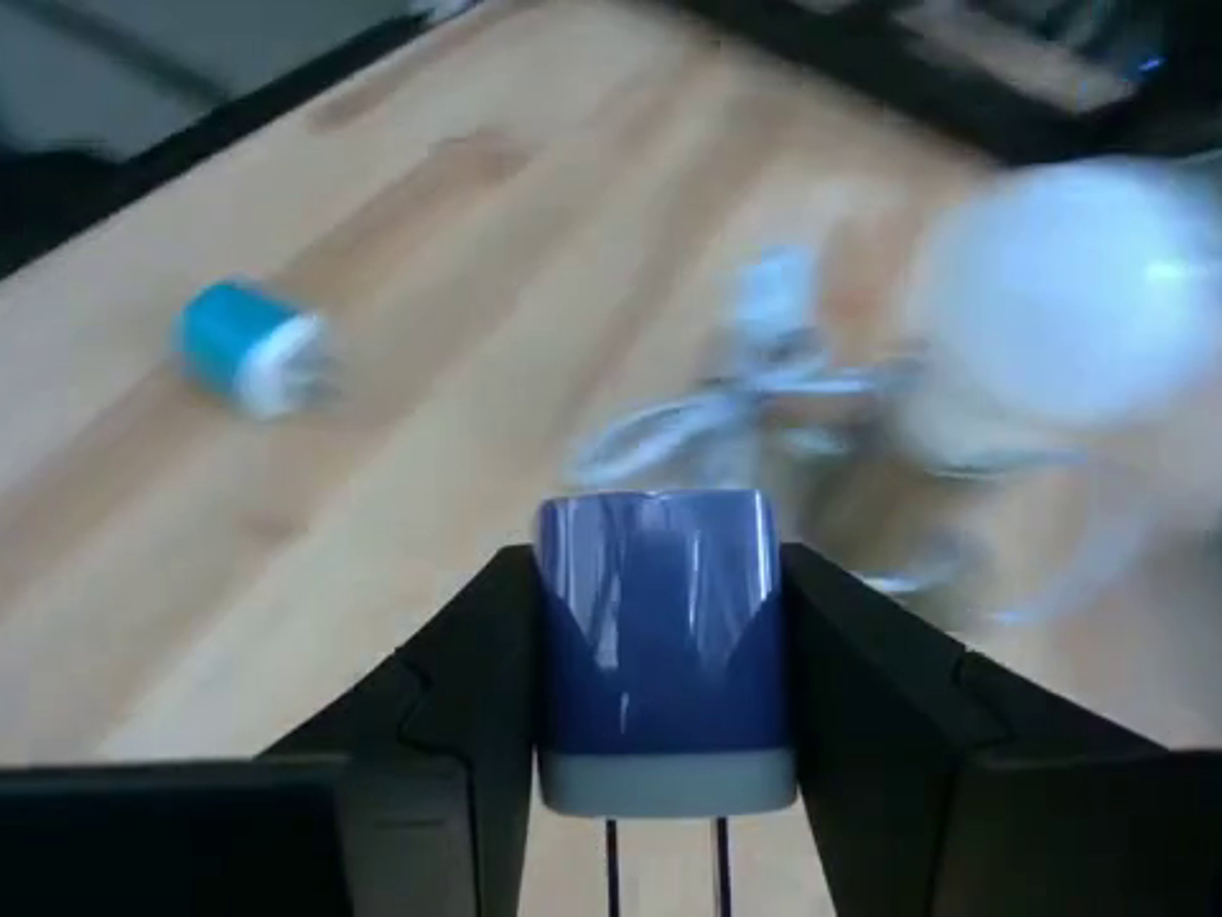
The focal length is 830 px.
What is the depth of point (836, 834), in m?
0.082
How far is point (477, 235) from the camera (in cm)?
33.5
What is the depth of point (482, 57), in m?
0.415
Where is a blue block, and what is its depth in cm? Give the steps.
Position in the image: (658, 635)
Opposite edges: (658, 493), (669, 816)
Span in pixels = sqrt((669 - 658)^2 + (816 - 493)^2) = 323 px
Physical span ≈ 3.3 cm
Depth = focal length * physical span / span in pixels = 830 * 3.3 / 323 = 8.5 cm
